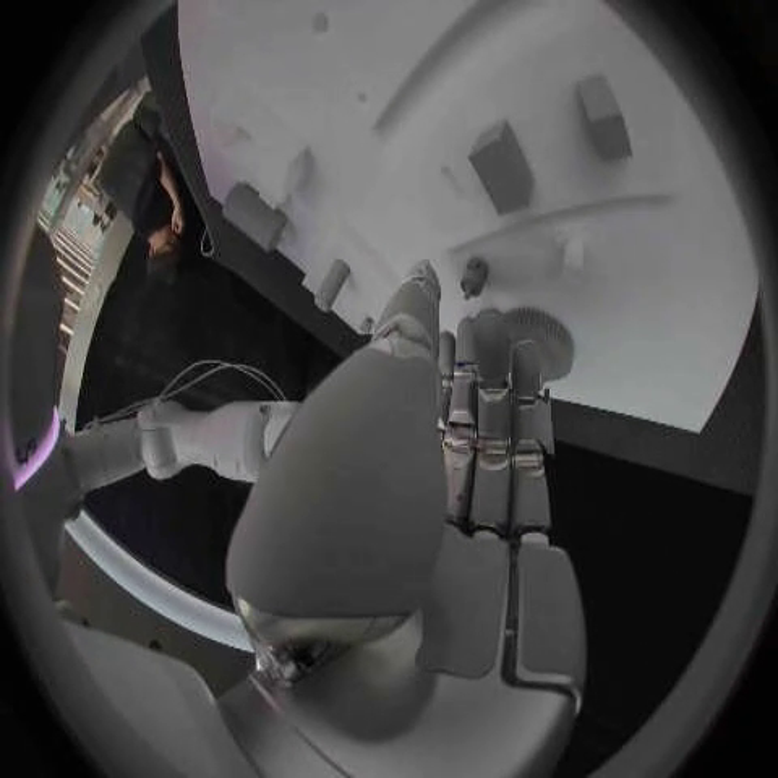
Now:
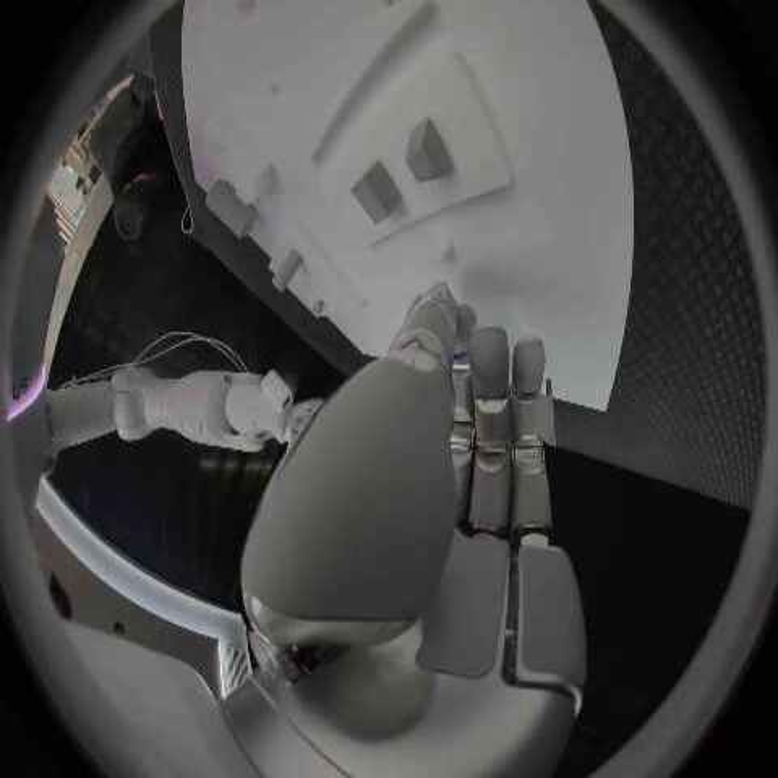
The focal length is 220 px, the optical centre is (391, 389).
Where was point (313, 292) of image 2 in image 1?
[361, 310]
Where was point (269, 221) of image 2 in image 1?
[303, 226]
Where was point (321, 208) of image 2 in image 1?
[380, 199]
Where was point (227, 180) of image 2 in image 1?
[247, 181]
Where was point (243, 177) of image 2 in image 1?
[269, 173]
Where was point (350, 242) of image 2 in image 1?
[422, 243]
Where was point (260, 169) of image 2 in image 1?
[291, 157]
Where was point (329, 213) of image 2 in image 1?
[393, 205]
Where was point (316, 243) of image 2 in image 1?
[369, 249]
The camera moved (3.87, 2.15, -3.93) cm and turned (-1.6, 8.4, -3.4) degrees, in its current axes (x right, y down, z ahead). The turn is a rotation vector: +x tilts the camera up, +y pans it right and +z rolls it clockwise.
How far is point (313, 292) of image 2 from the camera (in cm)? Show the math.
In image 1: (361, 310)
Lens distortion: too large to triangulate
Estimated depth ≈ 27.2 cm
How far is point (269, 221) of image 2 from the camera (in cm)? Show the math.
In image 1: (303, 226)
Lens distortion: too large to triangulate
Estimated depth ≈ 20.2 cm
